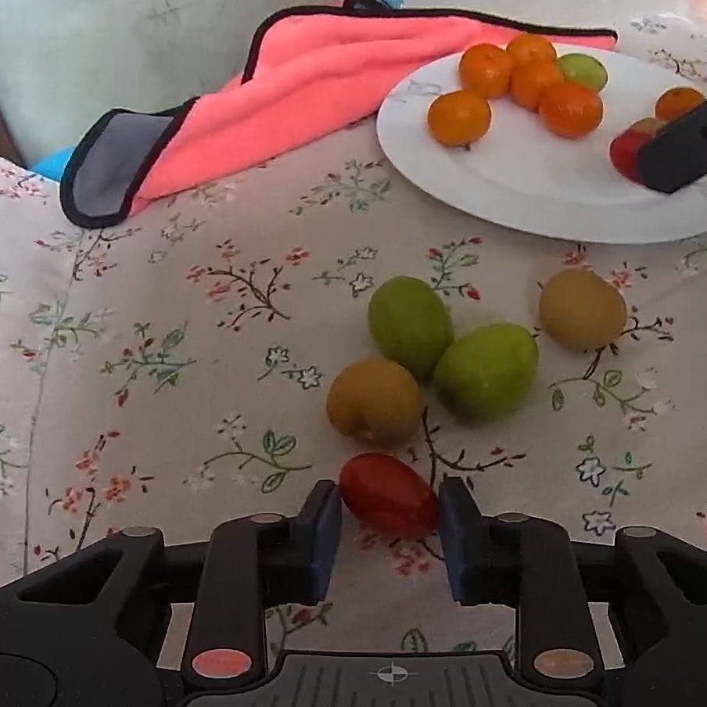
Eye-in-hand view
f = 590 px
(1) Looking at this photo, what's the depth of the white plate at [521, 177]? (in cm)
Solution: About 26.1cm
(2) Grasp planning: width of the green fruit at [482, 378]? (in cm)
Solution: About 3.5cm
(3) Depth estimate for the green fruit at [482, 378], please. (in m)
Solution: About 0.174m
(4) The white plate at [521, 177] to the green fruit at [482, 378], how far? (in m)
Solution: About 0.130m
